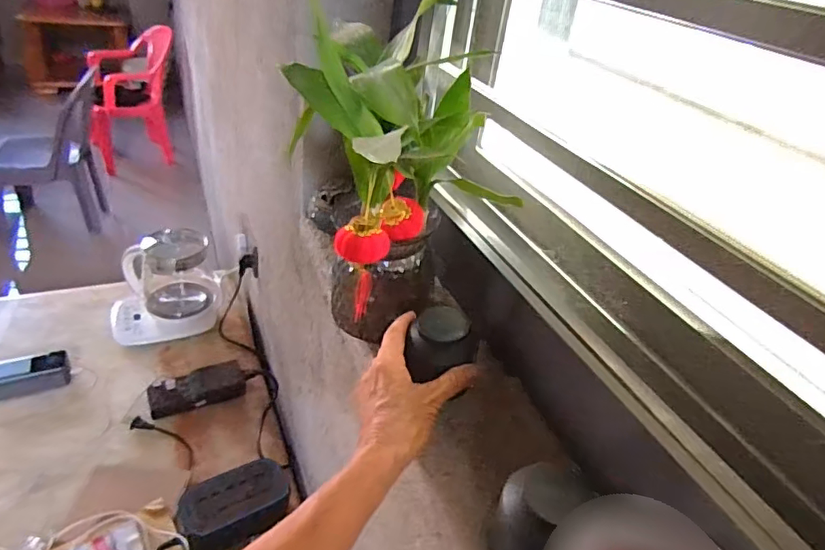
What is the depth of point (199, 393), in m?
1.009
